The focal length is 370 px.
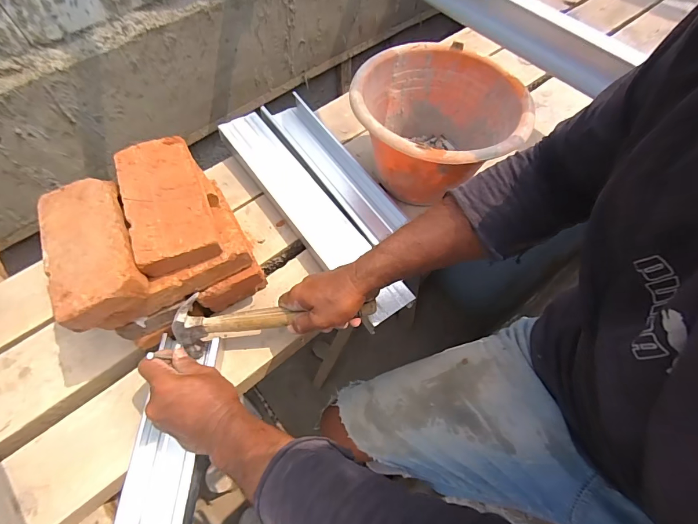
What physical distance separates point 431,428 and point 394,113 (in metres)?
0.502

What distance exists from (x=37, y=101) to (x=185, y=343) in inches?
36.13

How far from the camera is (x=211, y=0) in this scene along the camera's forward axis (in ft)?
3.443

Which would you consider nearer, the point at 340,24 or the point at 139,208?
the point at 139,208

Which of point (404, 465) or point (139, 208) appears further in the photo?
point (404, 465)

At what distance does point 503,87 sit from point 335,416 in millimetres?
563

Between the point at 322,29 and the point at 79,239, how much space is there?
4.032 feet

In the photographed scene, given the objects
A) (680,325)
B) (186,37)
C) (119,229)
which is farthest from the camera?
(186,37)

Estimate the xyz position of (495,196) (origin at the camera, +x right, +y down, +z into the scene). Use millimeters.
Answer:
(149, -66, 372)

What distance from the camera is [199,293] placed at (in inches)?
18.31

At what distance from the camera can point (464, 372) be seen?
0.502m

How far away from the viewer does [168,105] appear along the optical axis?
117.8 cm

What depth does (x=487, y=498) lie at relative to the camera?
45.3cm

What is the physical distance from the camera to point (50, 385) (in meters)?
0.490

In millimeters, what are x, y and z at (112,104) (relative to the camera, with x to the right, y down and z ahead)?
(-688, -460, 1072)

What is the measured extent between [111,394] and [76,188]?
0.272 meters

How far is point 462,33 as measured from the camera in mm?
818

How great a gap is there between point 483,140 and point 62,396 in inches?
28.04

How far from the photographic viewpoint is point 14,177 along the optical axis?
3.397 feet

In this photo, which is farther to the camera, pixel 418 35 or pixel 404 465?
pixel 418 35

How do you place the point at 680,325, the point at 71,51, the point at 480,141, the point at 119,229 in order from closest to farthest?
1. the point at 680,325
2. the point at 119,229
3. the point at 480,141
4. the point at 71,51

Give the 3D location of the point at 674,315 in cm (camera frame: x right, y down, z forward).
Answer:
(18.9, 3.1, 21.3)

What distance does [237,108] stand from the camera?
4.406 ft
